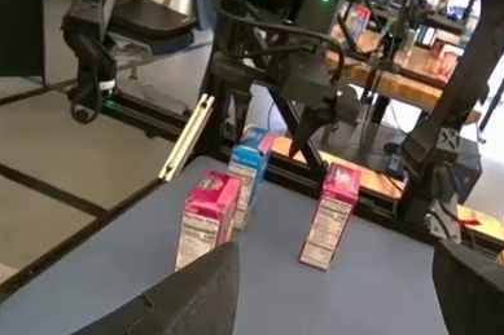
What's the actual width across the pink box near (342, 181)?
about 0.039 m
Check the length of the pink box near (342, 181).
about 0.137 m
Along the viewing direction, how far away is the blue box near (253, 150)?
about 0.518 m
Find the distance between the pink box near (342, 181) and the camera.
about 0.516 m
